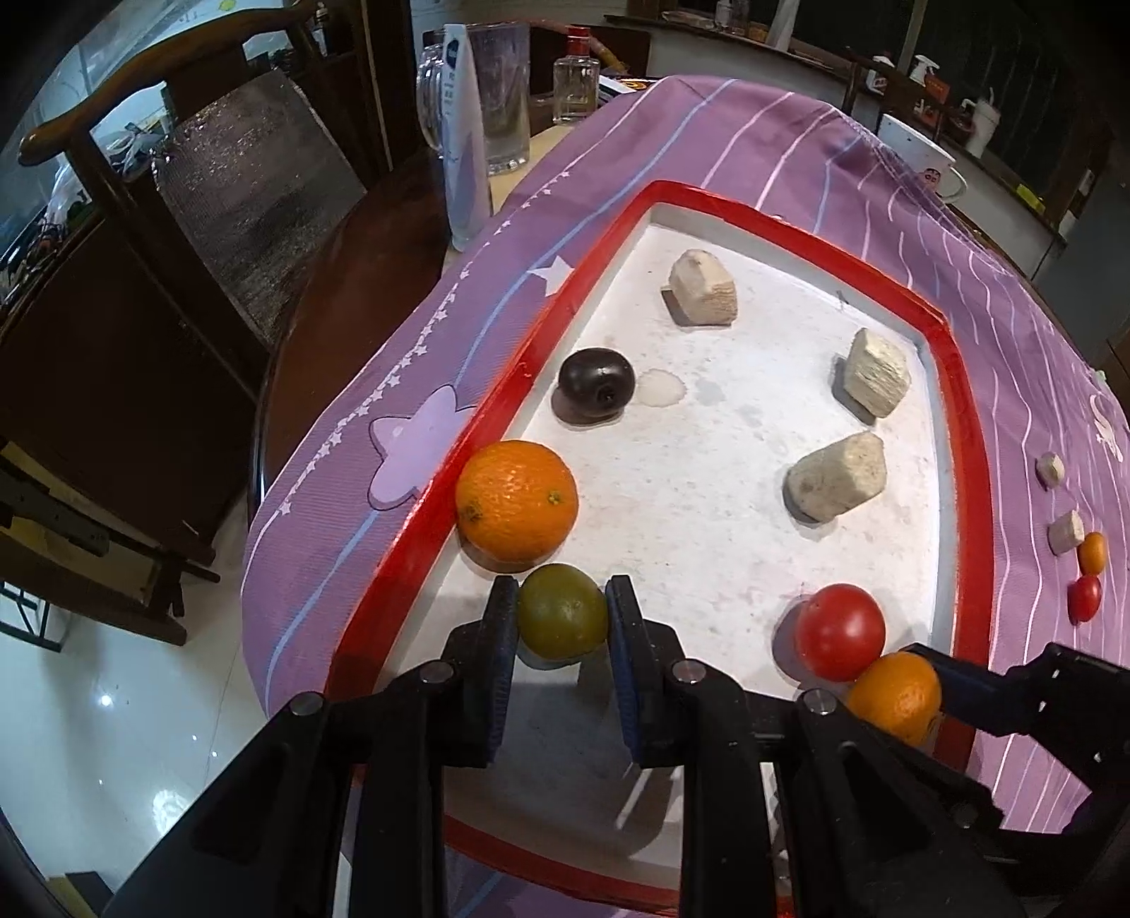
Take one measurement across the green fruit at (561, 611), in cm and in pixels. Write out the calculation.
Real size ≈ 2.6 cm
Opposite edges: (553, 564), (569, 658)
Size in pixels = sqrt((569 - 553)^2 + (658 - 564)^2) = 95 px
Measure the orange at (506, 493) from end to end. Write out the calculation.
Real size ≈ 3.4 cm
Opposite edges: (464, 466), (567, 534)
Size in pixels = sqrt((567 - 464)^2 + (534 - 466)^2) = 123 px
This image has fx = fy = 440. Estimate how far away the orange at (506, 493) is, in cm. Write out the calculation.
Distance from the camera = focal length * real size / size in pixels = 440 * 3.4 / 123 = 12.2 cm
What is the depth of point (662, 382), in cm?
17.0
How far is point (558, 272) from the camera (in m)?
0.20
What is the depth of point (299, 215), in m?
0.36
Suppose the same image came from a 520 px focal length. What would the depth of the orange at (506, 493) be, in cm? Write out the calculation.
Distance from the camera = focal length * real size / size in pixels = 520 * 3.4 / 123 = 14.4 cm
